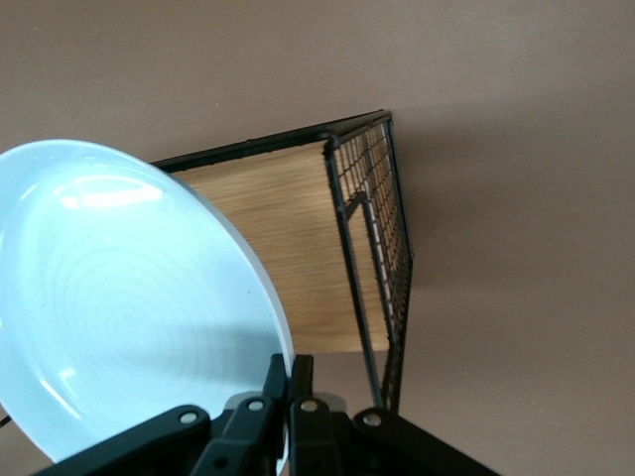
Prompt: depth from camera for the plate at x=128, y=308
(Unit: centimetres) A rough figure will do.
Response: 18

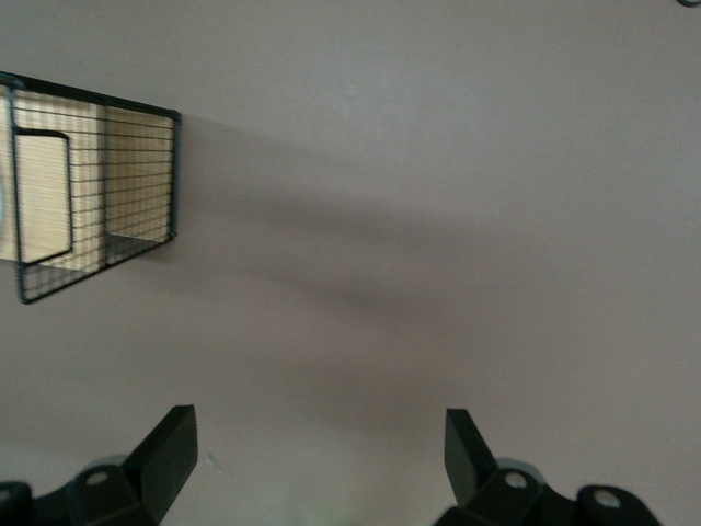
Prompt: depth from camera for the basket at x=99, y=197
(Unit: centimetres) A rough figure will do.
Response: 38

